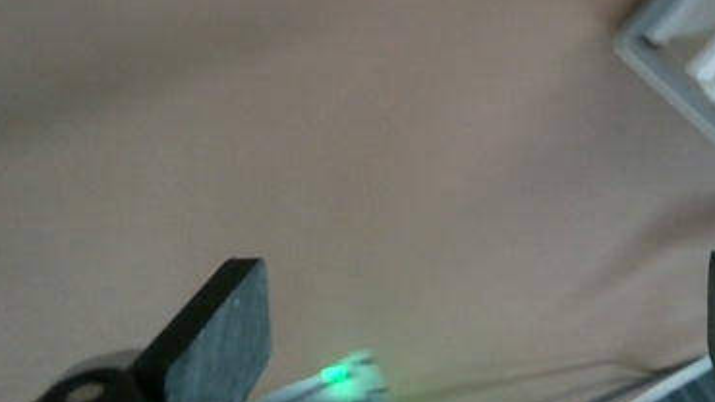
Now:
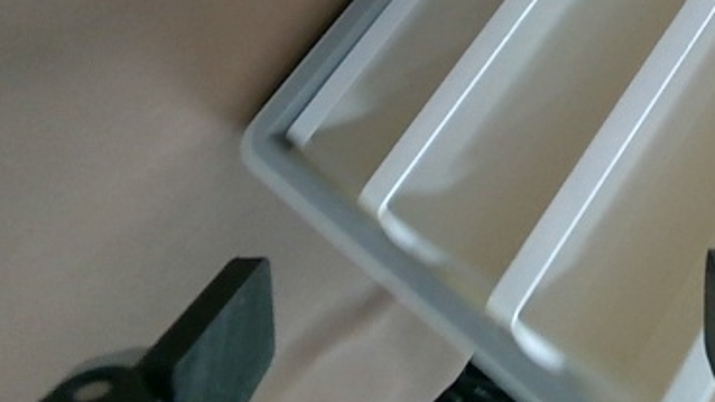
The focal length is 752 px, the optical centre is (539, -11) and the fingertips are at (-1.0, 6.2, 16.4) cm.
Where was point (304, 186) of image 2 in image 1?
[658, 69]
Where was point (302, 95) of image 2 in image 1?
[657, 7]
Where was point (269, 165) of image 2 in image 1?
[635, 55]
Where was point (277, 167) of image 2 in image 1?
[640, 57]
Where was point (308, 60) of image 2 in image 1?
out of view
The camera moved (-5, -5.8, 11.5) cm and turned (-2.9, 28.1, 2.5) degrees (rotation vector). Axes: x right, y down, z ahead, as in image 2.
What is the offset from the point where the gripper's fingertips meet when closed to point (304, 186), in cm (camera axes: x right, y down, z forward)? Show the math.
Match in image 1: (658, 69)
Lens distortion: small
Without the rotation = (658, 69) rotated by (2.9, -28.1, -2.5) degrees = (282, 36)
Disparity in y = 36 − 186 = -150 px
Pixels from centre = 36 − (-11) = 47 px
Depth = (focal length × move down − pixels from centre × move ahead) / disparity = (752 × (-5.8) − 47 × 11.5) / (-150) = (-4361.6 − 540.5) / (-150) = -4902.1 / (-150) = 32.7 cm
Right of the camera = (x − centre x) × depth / focal length = (304 − 539) × 32.7 / 752 = -10.2 cm
Down from the camera = (y − centre y) × depth / focal length = (186 − (-11)) × 32.7 / 752 = 8.6 cm
Offset = (right, down, depth) − fingertips = (-10.2, 8.6, 32.7) − (-1.0, 6.2, 16.4) = (-9.2, 2.4, 16.3) cm
Between the fingers? no
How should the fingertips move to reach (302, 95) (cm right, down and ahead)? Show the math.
Match in image 1: (657, 7)
Lens distortion: small
Without the rotation = (657, 7) rotated by (2.9, -28.1, -2.5) degrees = (277, -29)
Disparity in y = -29 − 95 = -124 px
Pixels from centre = -29 − (-11) = -18 px
Depth = (focal length × move down − pixels from centre × move ahead) / disparity = (752 × (-5.8) − (-18) × 11.5) / (-124) = (-4361.6 − (-207)) / (-124) = -4154.6 / (-124) = 33.5 cm
Right of the camera = (x − centre x) × depth / focal length = (302 − 539) × 33.5 / 752 = -10.6 cm
Down from the camera = (y − centre y) × depth / focal length = (95 − (-11)) × 33.5 / 752 = 4.7 cm
Offset = (right, down, depth) − fingertips = (-10.6, 4.7, 33.5) − (-1.0, 6.2, 16.4) = (-9.6, -1.5, 17.1) cm
Between the fingers? no
